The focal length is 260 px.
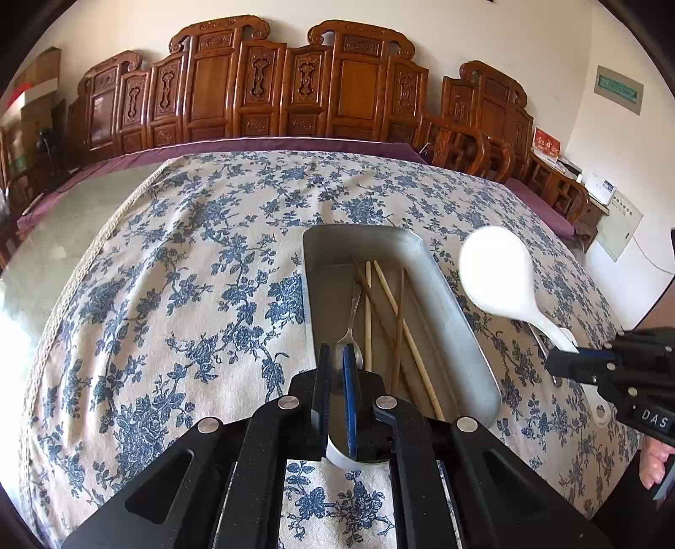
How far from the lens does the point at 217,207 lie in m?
0.351

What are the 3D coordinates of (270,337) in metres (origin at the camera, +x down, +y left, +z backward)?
(0.043, 0.057, -0.215)

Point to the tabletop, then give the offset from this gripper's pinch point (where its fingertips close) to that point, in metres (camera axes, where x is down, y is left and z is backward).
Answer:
(190, 253), offset (-0.076, 0.177, -0.145)

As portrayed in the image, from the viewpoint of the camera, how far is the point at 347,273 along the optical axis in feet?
0.912

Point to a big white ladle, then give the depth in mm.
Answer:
(494, 274), 134 mm

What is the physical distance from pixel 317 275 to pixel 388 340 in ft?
0.324

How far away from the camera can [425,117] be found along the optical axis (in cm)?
100.5

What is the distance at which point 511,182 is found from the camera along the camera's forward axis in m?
1.084

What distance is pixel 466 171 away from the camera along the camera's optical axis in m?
0.790

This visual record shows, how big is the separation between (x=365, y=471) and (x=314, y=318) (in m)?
0.140

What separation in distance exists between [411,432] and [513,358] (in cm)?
23.9

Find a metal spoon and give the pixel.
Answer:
(349, 334)

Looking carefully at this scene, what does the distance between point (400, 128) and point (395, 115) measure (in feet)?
0.244

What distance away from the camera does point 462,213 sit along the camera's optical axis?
17.44 inches

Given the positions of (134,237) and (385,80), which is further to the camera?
(385,80)

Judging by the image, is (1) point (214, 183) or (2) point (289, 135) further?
(2) point (289, 135)

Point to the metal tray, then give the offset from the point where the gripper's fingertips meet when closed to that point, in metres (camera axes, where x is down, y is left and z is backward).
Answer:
(443, 295), offset (-0.027, -0.094, -0.084)

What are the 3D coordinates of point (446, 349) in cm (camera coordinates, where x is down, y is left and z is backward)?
(5.5, -9.8, -21.4)

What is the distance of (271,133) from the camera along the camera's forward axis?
1.033 metres

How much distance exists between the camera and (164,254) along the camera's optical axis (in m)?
0.257

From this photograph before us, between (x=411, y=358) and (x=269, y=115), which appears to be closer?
(x=411, y=358)
